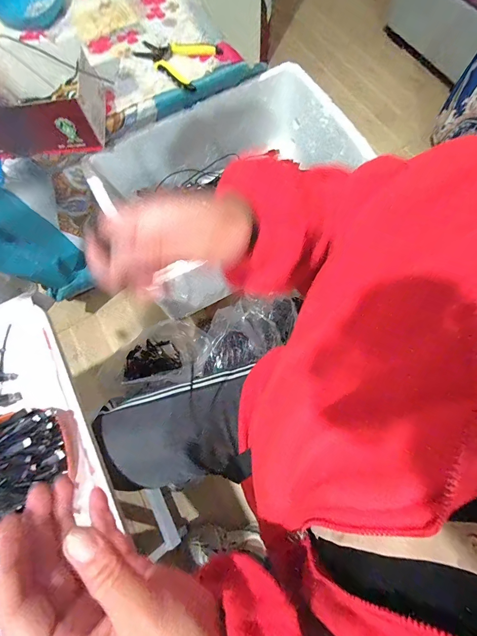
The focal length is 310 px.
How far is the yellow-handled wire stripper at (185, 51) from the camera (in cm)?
59.3
